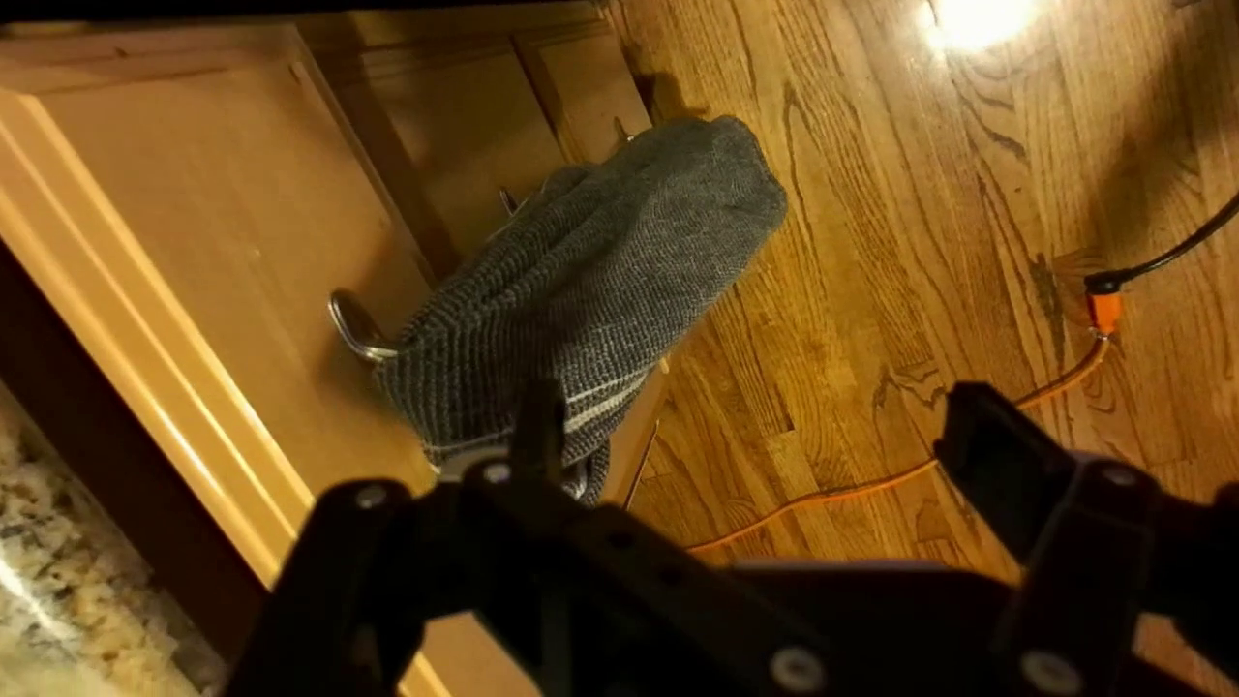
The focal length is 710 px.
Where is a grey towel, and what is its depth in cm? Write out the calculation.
Location: (591, 282)
Opposite edges: (496, 232), (670, 347)
Apparent span = sqrt((670 - 496)^2 + (347 - 232)^2) = 209 px
Real span: about 10.0 cm
Distance from the camera = focal length * real span / apparent span = 710 * 10.0 / 209 = 34.0 cm
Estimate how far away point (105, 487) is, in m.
0.19
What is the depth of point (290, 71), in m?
0.27
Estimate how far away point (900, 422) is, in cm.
107.9
